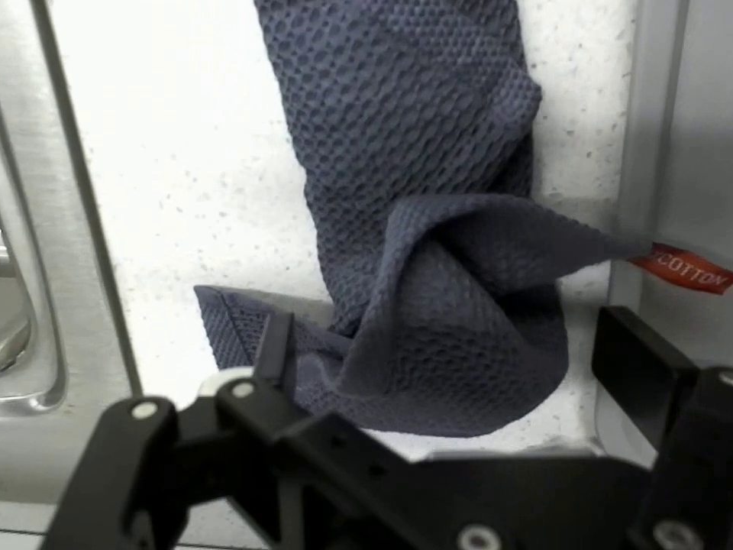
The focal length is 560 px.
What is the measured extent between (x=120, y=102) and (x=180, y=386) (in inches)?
5.79

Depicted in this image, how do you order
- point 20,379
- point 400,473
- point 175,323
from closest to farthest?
point 400,473
point 175,323
point 20,379

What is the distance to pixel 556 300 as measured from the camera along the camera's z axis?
0.787ft

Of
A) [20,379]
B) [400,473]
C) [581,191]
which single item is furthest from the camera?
[20,379]

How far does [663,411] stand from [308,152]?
0.426 feet

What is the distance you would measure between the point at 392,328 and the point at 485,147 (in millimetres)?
67

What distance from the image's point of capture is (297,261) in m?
0.245

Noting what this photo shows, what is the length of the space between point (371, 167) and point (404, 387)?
7.6 centimetres

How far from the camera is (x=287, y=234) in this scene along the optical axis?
238 mm

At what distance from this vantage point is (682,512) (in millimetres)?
75

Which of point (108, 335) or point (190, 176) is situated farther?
point (108, 335)

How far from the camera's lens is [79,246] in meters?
0.244

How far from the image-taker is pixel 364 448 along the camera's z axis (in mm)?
88

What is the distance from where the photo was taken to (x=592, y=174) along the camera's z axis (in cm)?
21.9

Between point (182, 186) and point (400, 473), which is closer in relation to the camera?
point (400, 473)

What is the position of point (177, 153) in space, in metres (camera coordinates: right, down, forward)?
(-0.077, -0.049, 0.222)

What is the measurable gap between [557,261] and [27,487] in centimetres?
33.8

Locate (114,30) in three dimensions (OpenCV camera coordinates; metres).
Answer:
(-0.092, -0.089, 0.199)

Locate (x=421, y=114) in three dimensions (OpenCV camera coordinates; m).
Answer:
(0.018, -0.051, 0.179)

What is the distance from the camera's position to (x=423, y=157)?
184 mm

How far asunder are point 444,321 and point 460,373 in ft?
0.081

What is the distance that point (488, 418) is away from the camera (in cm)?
21.9

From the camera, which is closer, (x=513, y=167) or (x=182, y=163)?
(x=513, y=167)
